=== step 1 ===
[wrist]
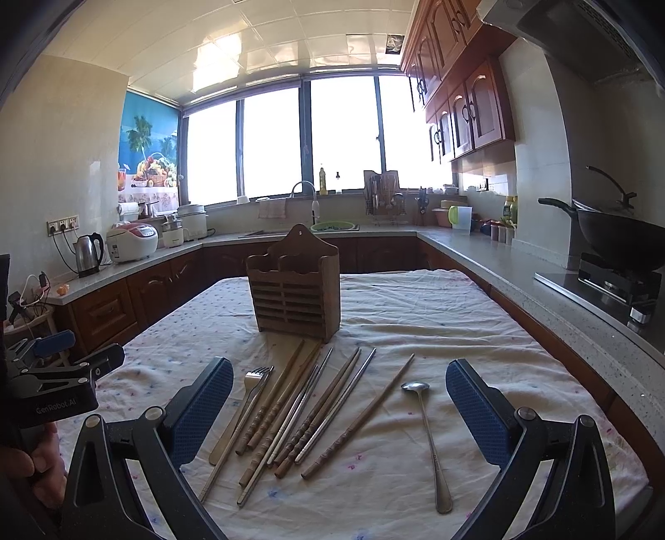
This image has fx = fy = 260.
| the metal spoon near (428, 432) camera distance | 213 mm |
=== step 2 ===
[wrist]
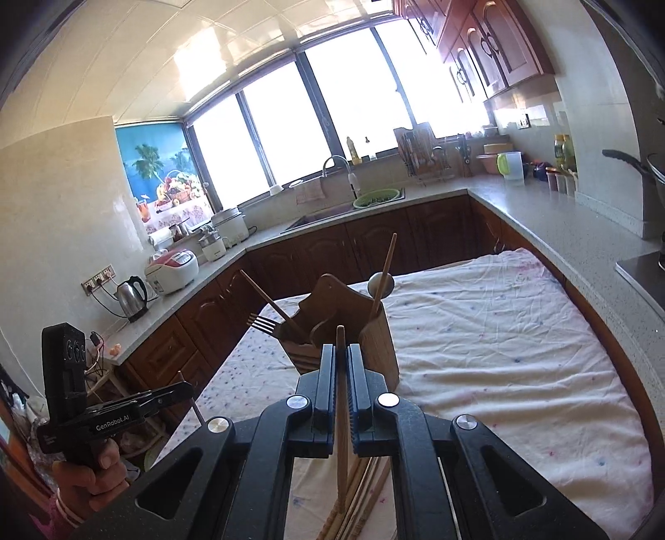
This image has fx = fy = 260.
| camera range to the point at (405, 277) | 643 mm |
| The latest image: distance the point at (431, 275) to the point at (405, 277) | 71 mm |
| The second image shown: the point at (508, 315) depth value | 389 mm |
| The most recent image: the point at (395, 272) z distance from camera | 1487 mm |
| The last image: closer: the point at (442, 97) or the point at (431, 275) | The point at (431, 275) |
